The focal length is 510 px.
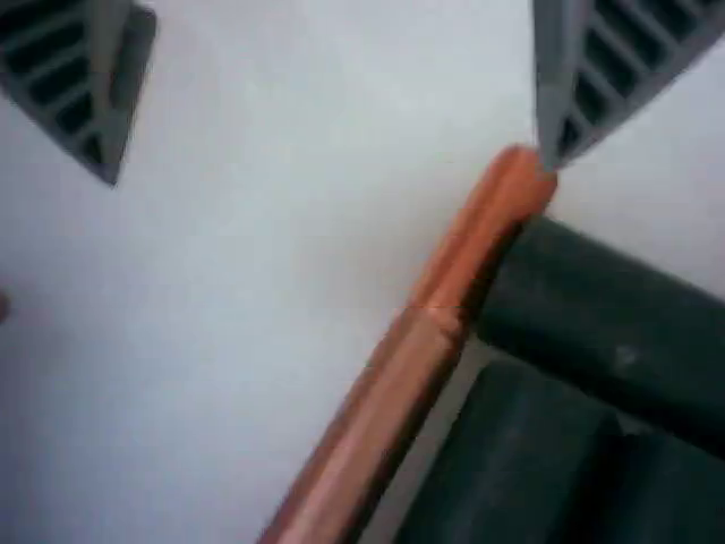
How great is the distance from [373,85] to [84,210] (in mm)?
86

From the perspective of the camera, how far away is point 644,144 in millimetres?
134

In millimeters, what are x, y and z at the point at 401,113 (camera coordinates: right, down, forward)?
(13, -39, 133)

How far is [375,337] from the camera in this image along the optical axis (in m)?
0.158

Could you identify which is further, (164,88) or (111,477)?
(111,477)

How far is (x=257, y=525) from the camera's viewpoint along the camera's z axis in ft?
0.624

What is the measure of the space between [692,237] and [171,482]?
183 mm

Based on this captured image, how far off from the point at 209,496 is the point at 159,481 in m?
0.018

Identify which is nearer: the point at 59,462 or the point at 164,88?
the point at 164,88

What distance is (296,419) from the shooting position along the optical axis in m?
0.171

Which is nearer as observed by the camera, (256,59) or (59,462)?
(256,59)

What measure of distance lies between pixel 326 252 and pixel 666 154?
0.307 feet

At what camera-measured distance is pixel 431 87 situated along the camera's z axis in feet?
0.428

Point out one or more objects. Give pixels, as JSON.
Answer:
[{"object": "copper bolt", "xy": [453, 307]}]

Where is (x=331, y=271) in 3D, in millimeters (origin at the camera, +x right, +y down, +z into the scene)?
(-6, 2, 150)

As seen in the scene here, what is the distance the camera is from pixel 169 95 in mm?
132

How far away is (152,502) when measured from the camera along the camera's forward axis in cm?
18.6

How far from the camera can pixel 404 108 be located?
0.132 metres
